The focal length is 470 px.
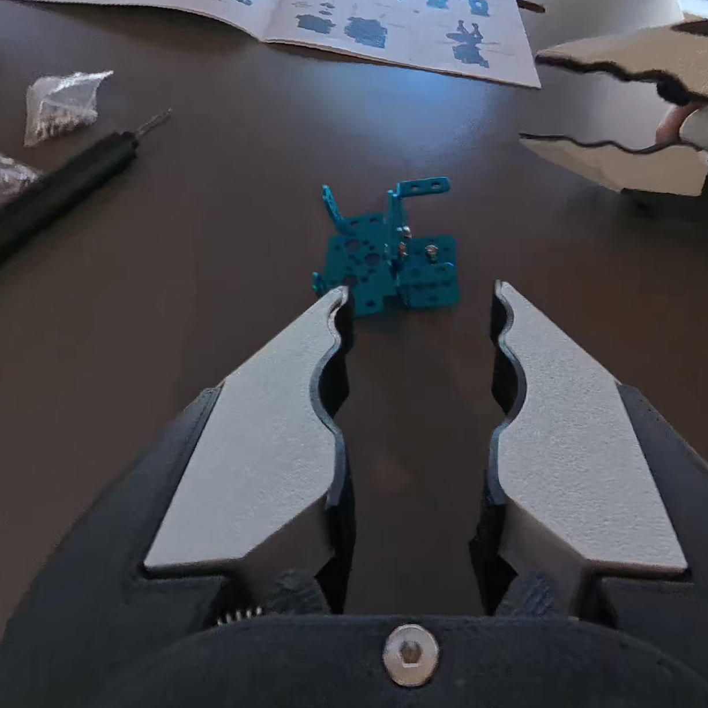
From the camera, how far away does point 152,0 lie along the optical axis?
330 millimetres

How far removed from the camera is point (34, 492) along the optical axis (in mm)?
170

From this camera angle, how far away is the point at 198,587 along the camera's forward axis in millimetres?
66

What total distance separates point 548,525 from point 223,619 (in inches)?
1.78

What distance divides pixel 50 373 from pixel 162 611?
15.7 cm

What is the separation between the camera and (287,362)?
0.10 meters

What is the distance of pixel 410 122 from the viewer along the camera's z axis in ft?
0.97

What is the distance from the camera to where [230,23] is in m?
0.33

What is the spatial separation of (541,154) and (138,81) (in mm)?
245

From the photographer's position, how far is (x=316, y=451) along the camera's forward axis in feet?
0.27

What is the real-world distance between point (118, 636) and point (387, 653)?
3.3cm

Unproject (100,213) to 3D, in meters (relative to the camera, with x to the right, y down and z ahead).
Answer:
(-0.115, -0.067, 0.238)

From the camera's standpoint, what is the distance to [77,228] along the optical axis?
232 millimetres

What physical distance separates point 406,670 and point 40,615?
4.6 centimetres

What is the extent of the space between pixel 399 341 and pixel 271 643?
15.8 cm

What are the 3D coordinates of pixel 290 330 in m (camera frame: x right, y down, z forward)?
(-0.014, -0.006, 0.114)

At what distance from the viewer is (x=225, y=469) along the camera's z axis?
81 millimetres

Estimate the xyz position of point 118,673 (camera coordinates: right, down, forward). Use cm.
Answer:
(-2.5, 3.5, 5.9)
